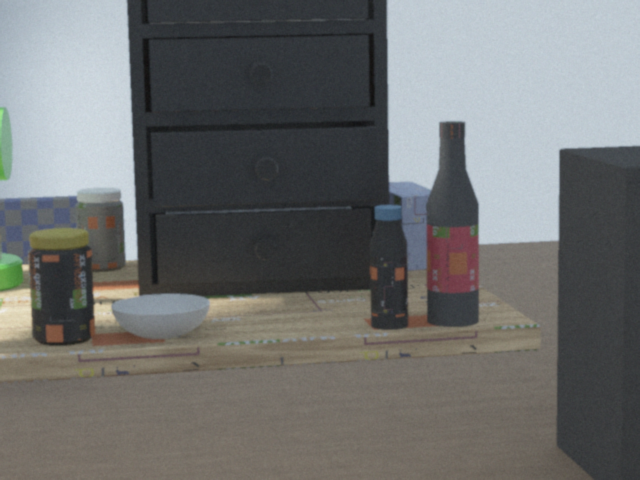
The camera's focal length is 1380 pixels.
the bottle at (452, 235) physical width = 0.06 meters
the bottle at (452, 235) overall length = 0.23 meters
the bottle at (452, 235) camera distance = 1.56 meters
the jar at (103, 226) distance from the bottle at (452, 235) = 0.59 meters
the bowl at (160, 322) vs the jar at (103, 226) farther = the jar
